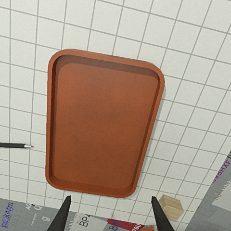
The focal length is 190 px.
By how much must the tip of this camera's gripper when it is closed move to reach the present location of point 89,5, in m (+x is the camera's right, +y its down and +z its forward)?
(-0.025, -0.186, 0.054)

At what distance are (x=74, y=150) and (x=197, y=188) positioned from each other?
20.3cm

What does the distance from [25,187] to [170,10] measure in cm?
33.0

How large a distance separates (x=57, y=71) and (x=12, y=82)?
0.063 meters

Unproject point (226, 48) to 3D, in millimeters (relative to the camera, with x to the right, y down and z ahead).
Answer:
(129, -77, 218)

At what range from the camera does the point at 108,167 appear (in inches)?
11.20

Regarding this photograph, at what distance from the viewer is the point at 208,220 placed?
0.331m

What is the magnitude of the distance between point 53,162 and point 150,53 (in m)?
0.208

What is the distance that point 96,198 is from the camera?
0.315 metres

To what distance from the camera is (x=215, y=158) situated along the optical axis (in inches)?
10.96

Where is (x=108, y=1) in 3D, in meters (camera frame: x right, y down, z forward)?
(-0.007, -0.123, 0.201)

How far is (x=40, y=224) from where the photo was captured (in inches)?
13.55

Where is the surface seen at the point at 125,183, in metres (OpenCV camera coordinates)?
(0.015, 0.109, 0.297)

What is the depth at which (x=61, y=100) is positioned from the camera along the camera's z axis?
24.3 centimetres

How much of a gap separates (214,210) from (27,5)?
40.5 centimetres

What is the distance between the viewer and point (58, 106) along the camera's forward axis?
0.247 meters

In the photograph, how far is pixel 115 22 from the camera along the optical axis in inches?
8.22

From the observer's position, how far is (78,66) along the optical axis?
0.225 m

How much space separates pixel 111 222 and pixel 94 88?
249mm
